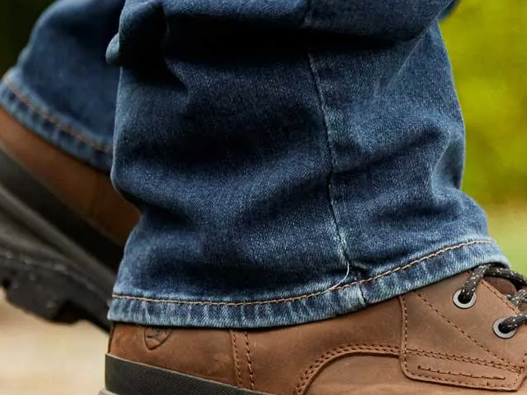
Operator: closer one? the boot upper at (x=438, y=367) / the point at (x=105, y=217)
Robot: the boot upper at (x=438, y=367)
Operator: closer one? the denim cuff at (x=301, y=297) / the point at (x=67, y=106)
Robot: the denim cuff at (x=301, y=297)
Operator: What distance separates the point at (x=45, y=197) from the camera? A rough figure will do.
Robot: approximately 103 centimeters
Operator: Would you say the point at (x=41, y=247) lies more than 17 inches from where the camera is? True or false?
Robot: true
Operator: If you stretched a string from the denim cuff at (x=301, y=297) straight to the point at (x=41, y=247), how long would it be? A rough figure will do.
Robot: approximately 20 centimeters
